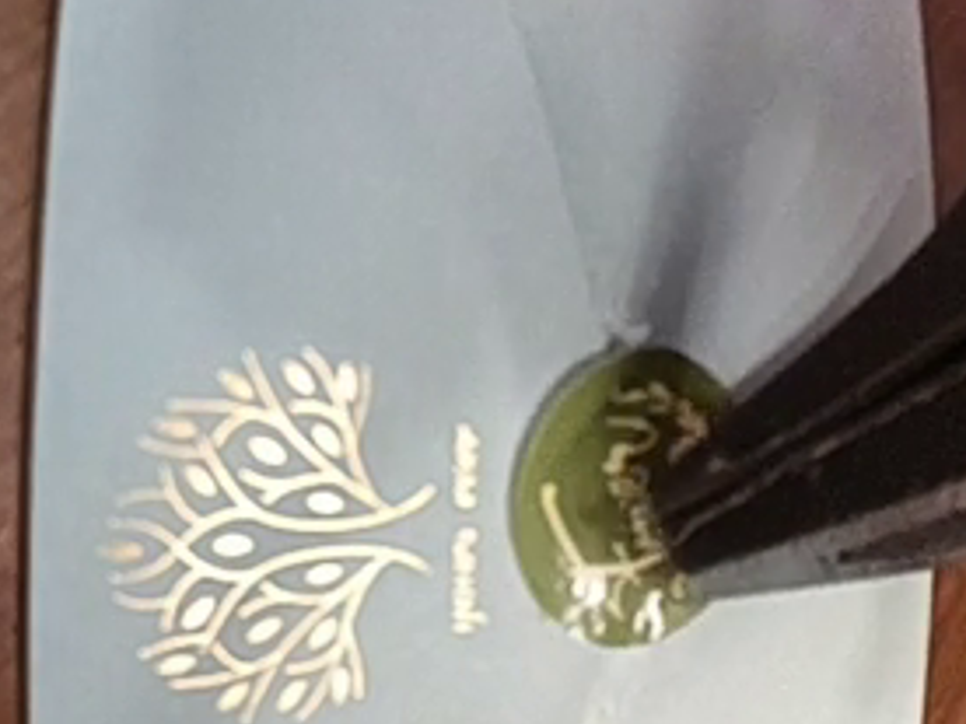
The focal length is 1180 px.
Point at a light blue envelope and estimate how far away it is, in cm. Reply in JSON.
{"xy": [488, 40], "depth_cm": 11.1}
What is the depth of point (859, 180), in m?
0.13
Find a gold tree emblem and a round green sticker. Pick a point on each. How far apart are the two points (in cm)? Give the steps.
Gold tree emblem: pixel (253, 564), depth ≈ 9.6 cm
Round green sticker: pixel (628, 417), depth ≈ 11.4 cm
Gap across the image ≈ 3.8 cm
Depth gap = 11.4 - 9.6 = 1.8 cm
Distance = √(gap across the image² + depth gap²) = √(3.8² + 1.8²) = 4.2 cm
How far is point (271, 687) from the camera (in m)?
0.10
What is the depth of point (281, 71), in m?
0.10
